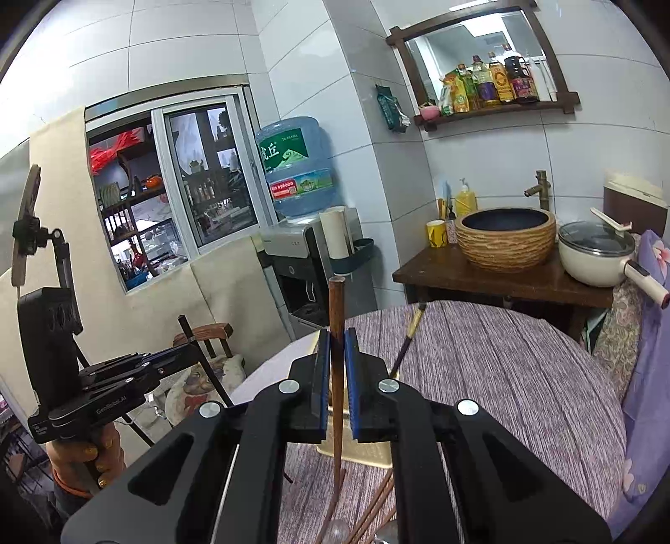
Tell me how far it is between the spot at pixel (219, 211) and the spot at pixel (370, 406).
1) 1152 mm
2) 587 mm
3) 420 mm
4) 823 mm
1)
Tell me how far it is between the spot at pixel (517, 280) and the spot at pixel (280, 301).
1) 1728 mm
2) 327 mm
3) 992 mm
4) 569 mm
3)
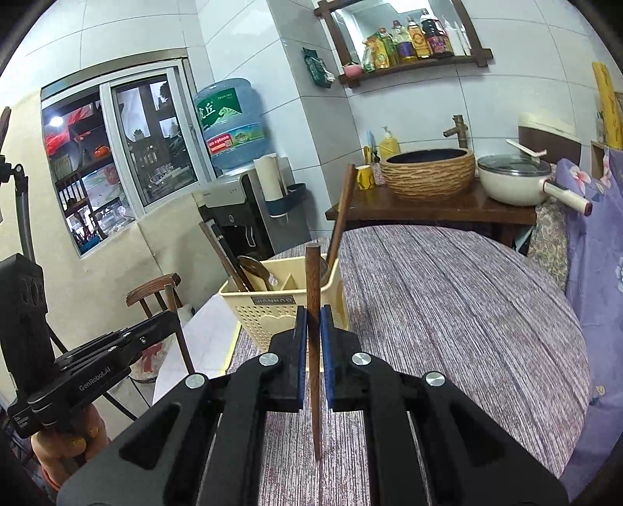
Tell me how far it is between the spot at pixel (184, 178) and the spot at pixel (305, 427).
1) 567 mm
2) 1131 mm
2)
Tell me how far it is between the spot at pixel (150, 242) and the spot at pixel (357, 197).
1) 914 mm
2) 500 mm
1)
